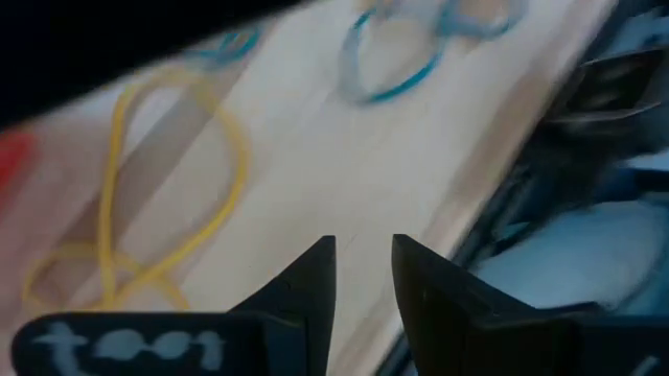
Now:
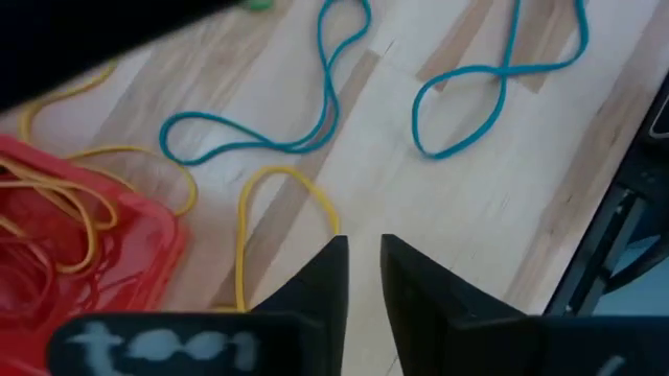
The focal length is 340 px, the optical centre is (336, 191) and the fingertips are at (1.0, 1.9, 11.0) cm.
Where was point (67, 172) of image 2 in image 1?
out of view
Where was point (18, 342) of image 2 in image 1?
out of view
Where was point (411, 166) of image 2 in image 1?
[337, 108]
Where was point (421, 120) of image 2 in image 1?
[359, 54]
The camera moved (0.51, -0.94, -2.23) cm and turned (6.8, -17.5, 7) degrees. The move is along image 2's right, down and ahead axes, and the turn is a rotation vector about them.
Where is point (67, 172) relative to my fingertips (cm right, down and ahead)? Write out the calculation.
Same point in image 1: out of view, so can't triangulate
Depth by eye: about 15.2 cm
Right of the camera: about -12.2 cm
Down from the camera: about -0.8 cm
Offset = (right, down, depth) - fingertips = (-12.2, -0.8, 15.2) - (1.0, 1.9, 11.0) = (-13.2, -2.7, 4.2) cm
Would the fingertips close on that exact spot? no
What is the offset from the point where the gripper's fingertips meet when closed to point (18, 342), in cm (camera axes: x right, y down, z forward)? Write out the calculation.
Same point in image 1: out of view, so can't triangulate
Depth by eye: about 15.0 cm
Right of the camera: about -14.2 cm
Down from the camera: about 6.7 cm
Offset = (right, down, depth) - fingertips = (-14.2, 6.7, 15.0) - (1.0, 1.9, 11.0) = (-15.2, 4.8, 4.0) cm
Would the fingertips close on that exact spot? no
